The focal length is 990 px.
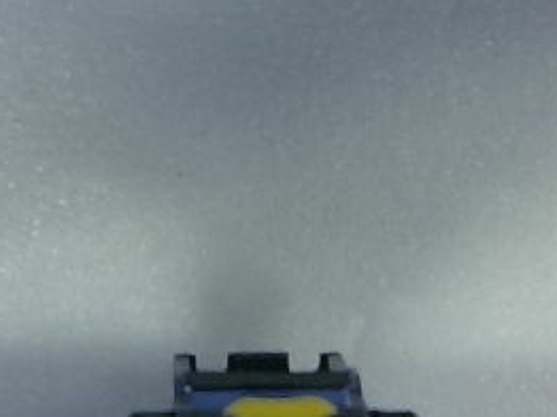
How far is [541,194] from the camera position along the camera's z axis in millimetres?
196

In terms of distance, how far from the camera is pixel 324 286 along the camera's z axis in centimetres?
19.6

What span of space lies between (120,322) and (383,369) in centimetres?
5.3

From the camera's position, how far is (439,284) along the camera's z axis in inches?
7.82

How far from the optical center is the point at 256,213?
0.625 ft

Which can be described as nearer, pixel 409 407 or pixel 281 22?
pixel 281 22

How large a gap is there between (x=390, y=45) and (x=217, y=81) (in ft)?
0.108

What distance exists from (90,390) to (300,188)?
56 mm

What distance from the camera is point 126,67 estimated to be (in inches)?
7.06

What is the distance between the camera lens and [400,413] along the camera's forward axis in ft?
0.498

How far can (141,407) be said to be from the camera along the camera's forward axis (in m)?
0.196

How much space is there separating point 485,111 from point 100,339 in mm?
86

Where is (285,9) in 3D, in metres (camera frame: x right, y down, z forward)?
(0.001, -0.037, 0.180)

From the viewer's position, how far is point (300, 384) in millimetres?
159

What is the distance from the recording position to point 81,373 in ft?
0.633

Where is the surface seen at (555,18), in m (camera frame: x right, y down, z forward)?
(0.052, -0.036, 0.187)

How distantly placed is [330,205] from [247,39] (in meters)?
0.036

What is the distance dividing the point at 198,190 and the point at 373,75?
39 millimetres

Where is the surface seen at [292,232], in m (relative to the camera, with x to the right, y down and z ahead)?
(0.003, 0.005, 0.192)

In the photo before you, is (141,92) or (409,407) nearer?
(141,92)
